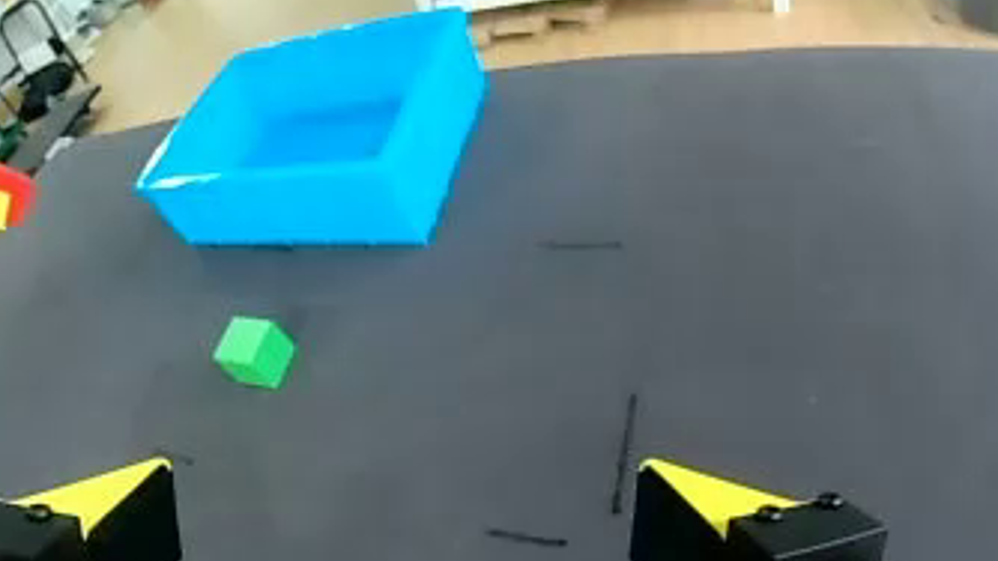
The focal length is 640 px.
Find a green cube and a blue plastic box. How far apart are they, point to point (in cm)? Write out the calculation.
Green cube: pixel (258, 350), depth ≈ 34.6 cm
Blue plastic box: pixel (324, 138), depth ≈ 51.0 cm
Difference across the image ≈ 15.0 cm
Depth difference = 51.0 − 34.6 = 16.4 cm
Straight-line distance = √(difference across the image² + depth difference²) = √(15.0² + 16.4²) = 22.2 cm
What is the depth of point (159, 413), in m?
0.381
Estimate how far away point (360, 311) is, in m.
0.375
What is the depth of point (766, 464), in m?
0.229
